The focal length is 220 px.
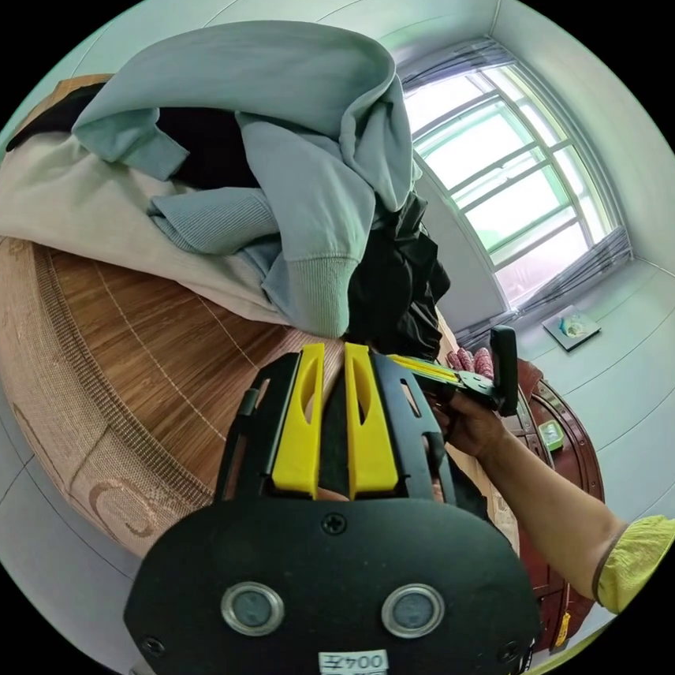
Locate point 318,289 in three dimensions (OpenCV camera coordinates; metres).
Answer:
(-0.022, -0.057, 0.256)

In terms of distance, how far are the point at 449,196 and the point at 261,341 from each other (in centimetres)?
341.9

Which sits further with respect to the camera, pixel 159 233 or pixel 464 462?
pixel 464 462

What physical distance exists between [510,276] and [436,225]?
143.8 cm

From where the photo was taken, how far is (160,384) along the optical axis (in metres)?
0.174

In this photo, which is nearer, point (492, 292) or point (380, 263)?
point (380, 263)

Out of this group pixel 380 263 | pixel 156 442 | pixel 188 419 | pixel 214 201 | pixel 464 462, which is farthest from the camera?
pixel 464 462

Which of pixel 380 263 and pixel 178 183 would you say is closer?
pixel 178 183

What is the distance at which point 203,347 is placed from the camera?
0.764 ft

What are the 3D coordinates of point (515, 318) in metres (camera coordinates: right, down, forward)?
(2.777, -0.340, 2.815)

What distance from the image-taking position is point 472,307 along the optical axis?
2.997m

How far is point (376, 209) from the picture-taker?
0.359 meters

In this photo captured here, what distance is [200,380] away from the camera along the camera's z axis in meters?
0.212

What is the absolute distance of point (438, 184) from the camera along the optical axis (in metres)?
2.499

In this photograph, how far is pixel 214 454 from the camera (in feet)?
0.604

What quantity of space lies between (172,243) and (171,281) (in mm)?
49

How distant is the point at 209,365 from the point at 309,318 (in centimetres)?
13.4

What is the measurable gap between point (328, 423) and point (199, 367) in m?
0.193

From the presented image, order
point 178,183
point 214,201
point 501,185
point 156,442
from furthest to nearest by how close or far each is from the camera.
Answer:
point 501,185 → point 178,183 → point 214,201 → point 156,442

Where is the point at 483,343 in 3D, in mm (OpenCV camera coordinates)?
(2254, 65, 2995)

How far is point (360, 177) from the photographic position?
0.278 metres

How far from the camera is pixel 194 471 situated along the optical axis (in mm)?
158
